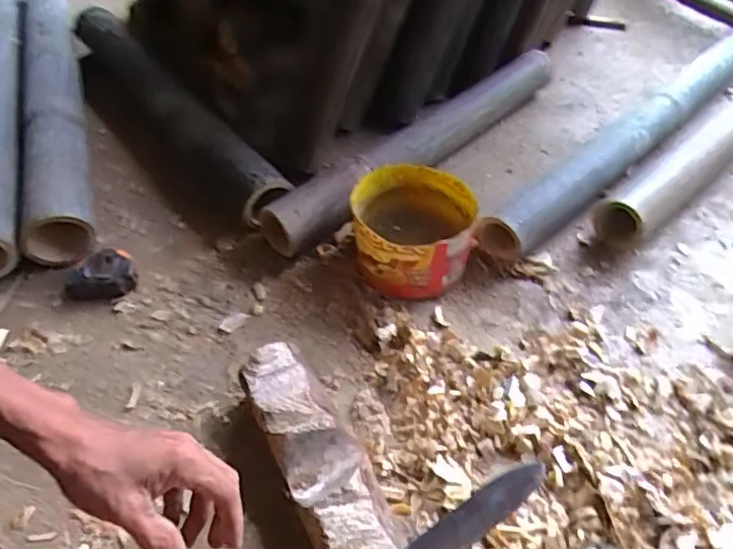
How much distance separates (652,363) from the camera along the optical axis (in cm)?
65.6

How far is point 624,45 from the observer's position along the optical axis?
1.03 m

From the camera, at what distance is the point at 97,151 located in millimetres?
933

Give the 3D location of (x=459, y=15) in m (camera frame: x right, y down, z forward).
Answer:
(0.135, -0.374, 0.824)

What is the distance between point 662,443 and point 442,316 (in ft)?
0.91

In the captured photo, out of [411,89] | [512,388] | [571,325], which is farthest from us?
[411,89]

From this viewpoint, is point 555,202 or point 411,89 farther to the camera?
point 411,89

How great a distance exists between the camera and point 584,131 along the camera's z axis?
921 millimetres

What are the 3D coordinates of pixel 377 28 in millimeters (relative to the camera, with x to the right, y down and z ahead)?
(20, -419, 987)

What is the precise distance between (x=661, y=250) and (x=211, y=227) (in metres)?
0.61

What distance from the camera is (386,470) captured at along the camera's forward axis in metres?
0.59

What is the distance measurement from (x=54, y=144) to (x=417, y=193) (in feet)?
1.61

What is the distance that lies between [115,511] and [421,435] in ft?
0.97

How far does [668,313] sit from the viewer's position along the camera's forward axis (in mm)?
695

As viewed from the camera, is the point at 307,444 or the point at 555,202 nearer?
the point at 307,444

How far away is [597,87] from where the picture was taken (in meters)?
0.97

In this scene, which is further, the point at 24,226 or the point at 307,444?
the point at 24,226

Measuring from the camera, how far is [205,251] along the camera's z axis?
2.622 feet

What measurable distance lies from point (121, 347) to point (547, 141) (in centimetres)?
67.1

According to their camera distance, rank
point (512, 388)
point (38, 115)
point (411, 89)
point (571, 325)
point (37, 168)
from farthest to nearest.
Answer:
point (411, 89), point (38, 115), point (37, 168), point (571, 325), point (512, 388)

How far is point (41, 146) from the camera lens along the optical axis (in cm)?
81.4

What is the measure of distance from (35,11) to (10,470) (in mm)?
902

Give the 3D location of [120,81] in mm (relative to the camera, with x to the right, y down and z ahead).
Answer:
(-417, -332, 1036)
